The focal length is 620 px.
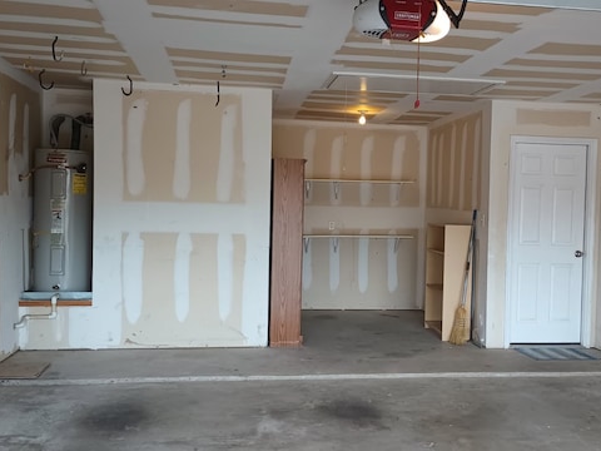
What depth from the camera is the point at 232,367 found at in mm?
5033

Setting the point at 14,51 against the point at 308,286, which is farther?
the point at 308,286

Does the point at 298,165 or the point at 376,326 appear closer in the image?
the point at 298,165

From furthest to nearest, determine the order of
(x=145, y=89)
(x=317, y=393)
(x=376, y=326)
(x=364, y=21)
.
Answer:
(x=376, y=326), (x=145, y=89), (x=317, y=393), (x=364, y=21)

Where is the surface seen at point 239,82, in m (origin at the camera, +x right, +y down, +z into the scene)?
(-0.52, -1.25, 5.40)

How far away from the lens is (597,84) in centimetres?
485

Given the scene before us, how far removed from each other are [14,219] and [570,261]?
509cm

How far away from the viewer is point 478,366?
514cm

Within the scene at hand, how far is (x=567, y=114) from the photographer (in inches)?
227

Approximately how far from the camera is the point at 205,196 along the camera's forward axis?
570 cm

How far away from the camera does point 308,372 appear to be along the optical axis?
4900 mm

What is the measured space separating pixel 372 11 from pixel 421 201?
5.33 meters

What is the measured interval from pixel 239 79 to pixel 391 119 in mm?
2615

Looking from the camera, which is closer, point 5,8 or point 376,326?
point 5,8

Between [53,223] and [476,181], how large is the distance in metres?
4.06

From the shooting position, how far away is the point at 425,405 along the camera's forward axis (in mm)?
4219

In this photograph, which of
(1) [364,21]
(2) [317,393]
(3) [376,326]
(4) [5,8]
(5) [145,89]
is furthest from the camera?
(3) [376,326]

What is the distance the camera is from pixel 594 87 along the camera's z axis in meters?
4.96

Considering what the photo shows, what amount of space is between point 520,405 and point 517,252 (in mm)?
1986

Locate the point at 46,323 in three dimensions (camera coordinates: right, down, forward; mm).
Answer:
(-2222, 864, 5562)

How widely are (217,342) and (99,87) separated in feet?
8.23

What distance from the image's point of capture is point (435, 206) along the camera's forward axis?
7.61m

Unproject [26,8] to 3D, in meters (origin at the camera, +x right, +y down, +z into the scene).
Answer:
(-1.51, -1.20, 3.50)
